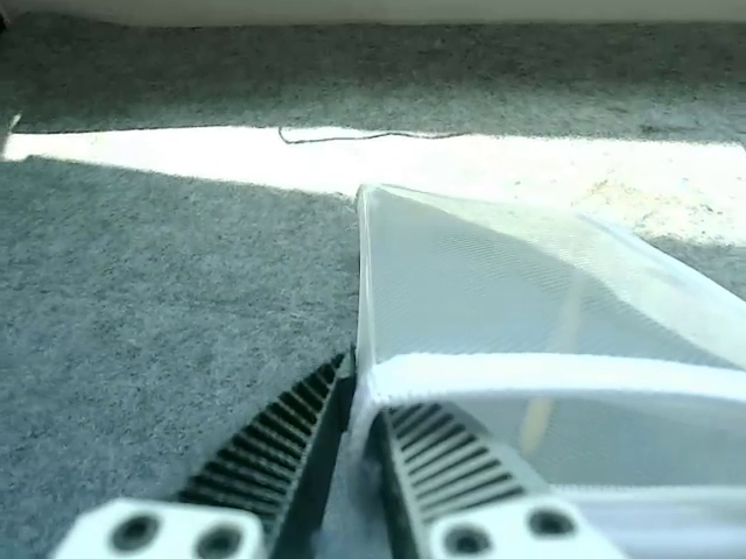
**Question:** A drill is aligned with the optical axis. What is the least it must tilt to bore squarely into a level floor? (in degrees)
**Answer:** 37°.

